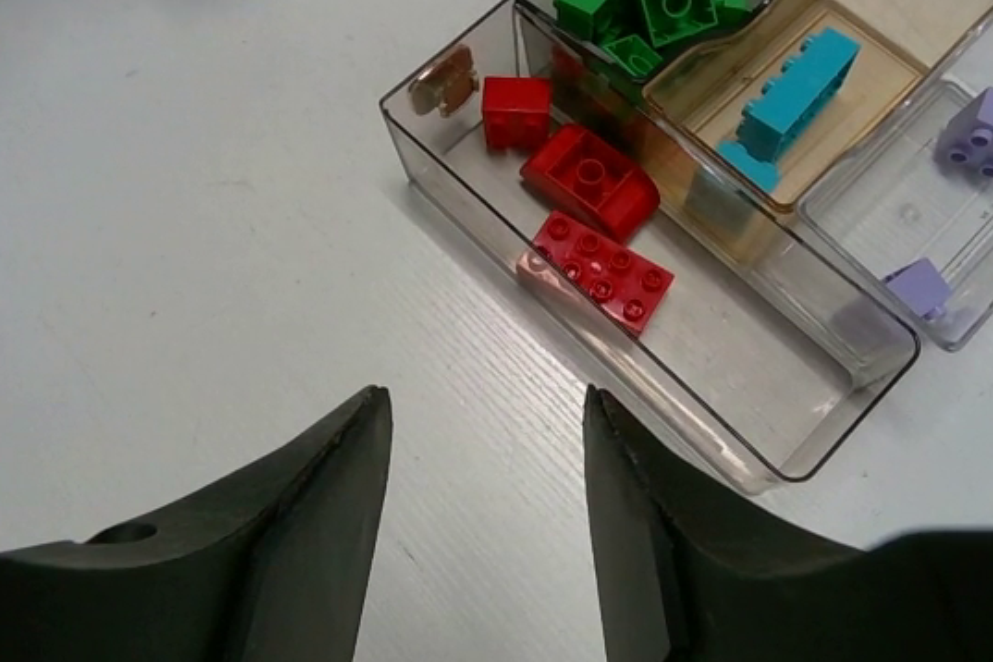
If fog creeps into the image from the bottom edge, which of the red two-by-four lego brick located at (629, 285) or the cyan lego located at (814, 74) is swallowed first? the red two-by-four lego brick
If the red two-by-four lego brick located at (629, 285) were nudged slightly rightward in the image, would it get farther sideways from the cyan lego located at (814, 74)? no
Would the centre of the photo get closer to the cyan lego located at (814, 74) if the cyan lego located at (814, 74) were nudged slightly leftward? yes
